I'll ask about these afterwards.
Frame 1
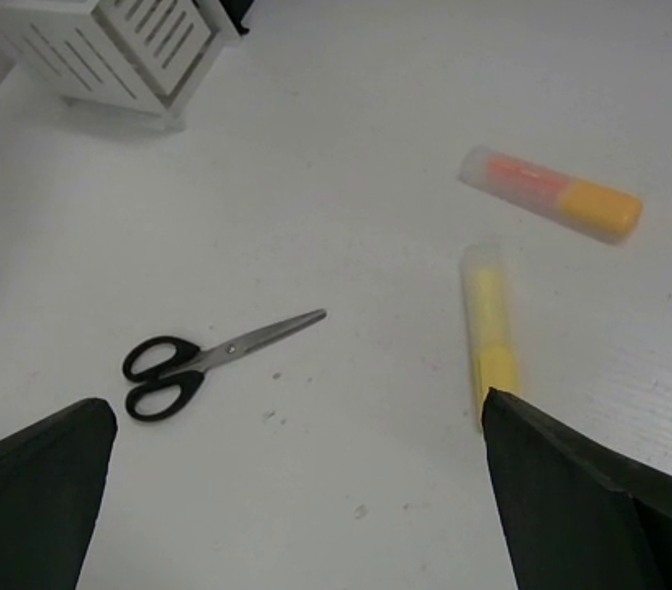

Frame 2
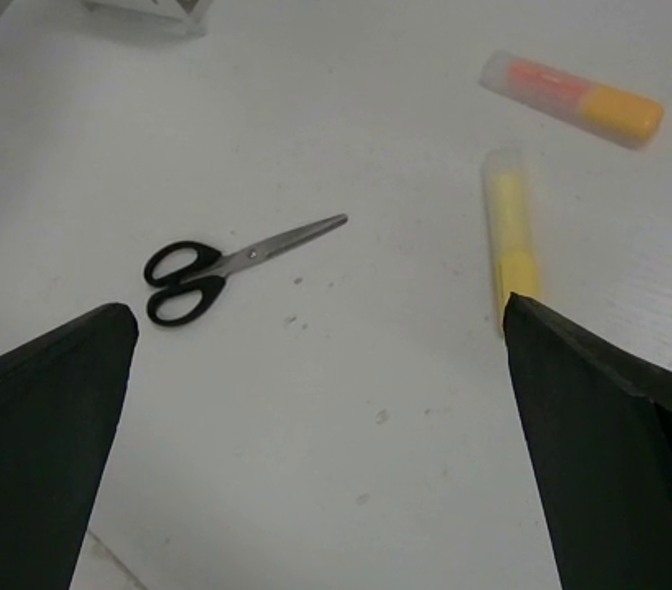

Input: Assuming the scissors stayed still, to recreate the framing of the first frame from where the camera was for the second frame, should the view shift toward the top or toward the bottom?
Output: toward the top
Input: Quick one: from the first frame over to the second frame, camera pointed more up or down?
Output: down
